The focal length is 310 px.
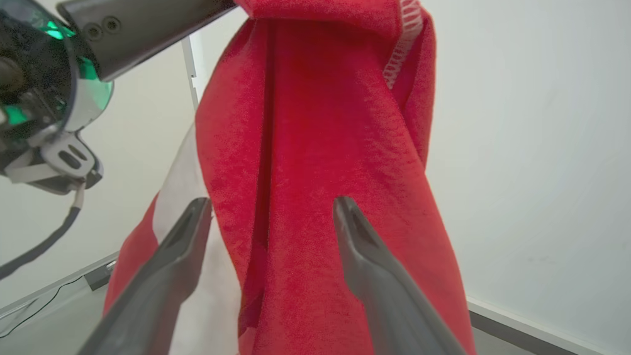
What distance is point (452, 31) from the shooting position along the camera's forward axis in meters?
0.524

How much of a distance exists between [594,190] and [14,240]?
116.2cm

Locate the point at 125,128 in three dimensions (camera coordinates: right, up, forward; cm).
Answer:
(-51.0, 13.3, 77.4)

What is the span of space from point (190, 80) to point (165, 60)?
0.283 feet

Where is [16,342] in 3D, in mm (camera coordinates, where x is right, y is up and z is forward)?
(-728, -401, 617)

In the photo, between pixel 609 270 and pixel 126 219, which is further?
pixel 126 219

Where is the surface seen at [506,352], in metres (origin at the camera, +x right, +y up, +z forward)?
(0.389, -0.356, 0.627)

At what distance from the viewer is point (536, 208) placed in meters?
0.535

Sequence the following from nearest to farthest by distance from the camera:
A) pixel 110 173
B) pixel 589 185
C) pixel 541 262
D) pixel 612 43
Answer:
pixel 612 43, pixel 589 185, pixel 541 262, pixel 110 173

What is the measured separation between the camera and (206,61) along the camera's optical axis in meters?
0.882

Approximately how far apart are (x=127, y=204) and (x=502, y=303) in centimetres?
95.3

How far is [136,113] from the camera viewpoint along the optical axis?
2.575 feet

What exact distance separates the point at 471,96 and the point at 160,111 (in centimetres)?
75.7

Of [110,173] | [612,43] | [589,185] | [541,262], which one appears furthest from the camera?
[110,173]

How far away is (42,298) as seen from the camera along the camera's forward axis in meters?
0.715

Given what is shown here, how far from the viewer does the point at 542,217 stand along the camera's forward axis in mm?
533

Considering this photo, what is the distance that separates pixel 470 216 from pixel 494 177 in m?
0.090

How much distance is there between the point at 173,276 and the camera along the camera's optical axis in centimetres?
7.3

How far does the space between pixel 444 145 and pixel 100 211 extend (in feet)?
2.825

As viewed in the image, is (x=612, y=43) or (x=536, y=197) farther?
(x=536, y=197)

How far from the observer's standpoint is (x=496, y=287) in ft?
2.032

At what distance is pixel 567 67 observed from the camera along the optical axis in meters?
0.456

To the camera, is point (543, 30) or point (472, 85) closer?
point (543, 30)
